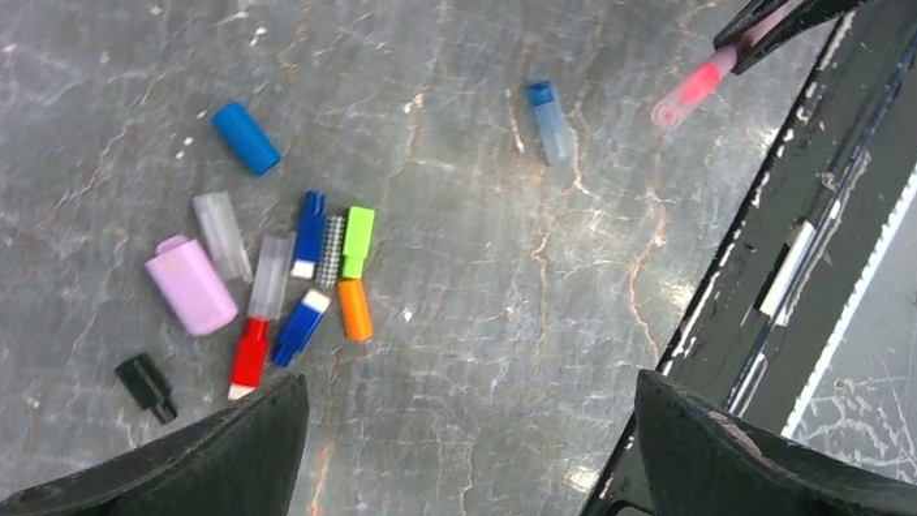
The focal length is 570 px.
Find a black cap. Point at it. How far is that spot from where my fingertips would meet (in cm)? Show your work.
Where the fingertips would meet: at (468, 385), depth ≈ 14.9 cm
Black cap: at (140, 374), depth ≈ 25.5 cm
Ahead = object depth − fingertip depth = 25.5 − 14.9 = 10.6 cm
Right of the fingertips ≈ -15.1 cm
Down from the fingertips ≈ 0.9 cm
Total distance = √(ahead² + right² + down²) = √(10.6² + (-15.1)² + 0.9²) = 18.5 cm
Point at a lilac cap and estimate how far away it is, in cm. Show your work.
Pixel: (181, 270)
Edges: (167, 300), (214, 269)
Span in pixels = √((214 − 167)² + (300 − 269)²) = 56 px
Actual span ≈ 2.4 cm
Distance = focal length × actual span / span in pixels = 570 × 2.4 / 56 = 24.4 cm
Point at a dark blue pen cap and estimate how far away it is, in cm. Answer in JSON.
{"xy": [542, 97], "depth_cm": 29.8}
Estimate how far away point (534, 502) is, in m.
0.344
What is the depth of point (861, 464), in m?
0.432
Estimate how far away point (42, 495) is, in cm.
7.5
